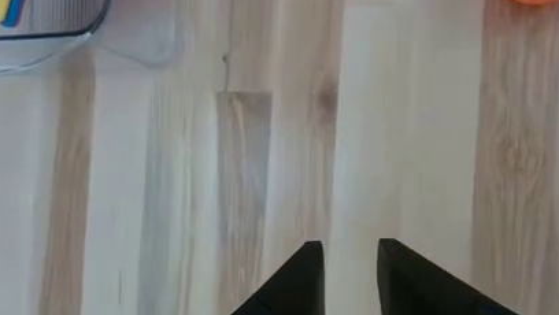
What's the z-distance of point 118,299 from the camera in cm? 31.5
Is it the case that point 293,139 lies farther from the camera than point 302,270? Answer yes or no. yes
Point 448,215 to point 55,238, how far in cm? 27.6
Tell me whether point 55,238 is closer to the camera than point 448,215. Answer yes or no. no
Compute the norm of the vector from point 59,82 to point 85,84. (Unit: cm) 2.1
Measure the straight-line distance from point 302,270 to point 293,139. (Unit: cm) 21.4
